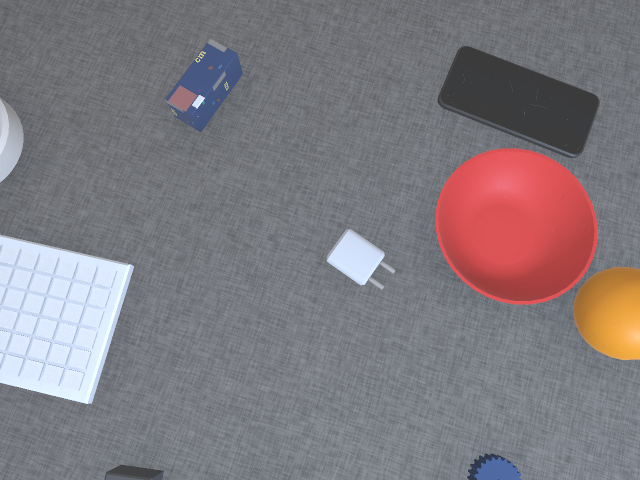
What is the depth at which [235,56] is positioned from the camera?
1.768ft

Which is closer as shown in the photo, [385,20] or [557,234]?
[557,234]

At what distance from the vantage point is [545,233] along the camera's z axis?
1.746 feet

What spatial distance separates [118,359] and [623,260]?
49.0 centimetres

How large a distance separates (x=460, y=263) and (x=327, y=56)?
259 mm

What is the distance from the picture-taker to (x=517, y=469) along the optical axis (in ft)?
1.539

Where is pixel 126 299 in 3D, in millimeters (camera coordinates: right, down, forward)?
(-185, 57, 525)

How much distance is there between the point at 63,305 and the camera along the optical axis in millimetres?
507

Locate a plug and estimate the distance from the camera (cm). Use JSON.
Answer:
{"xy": [357, 258], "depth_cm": 51.8}

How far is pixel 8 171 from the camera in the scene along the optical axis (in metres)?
0.547

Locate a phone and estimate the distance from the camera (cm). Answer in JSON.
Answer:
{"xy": [519, 101], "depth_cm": 56.1}

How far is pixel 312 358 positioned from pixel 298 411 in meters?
0.049

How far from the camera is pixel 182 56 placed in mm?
583

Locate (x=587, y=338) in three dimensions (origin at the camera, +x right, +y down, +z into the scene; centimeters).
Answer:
(23.4, 8.6, 48.1)

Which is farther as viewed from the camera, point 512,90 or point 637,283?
point 512,90

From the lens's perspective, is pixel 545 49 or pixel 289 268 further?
pixel 545 49

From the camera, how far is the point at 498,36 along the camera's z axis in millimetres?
588

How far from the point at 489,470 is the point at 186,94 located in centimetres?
43.7

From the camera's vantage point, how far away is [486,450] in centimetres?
49.3
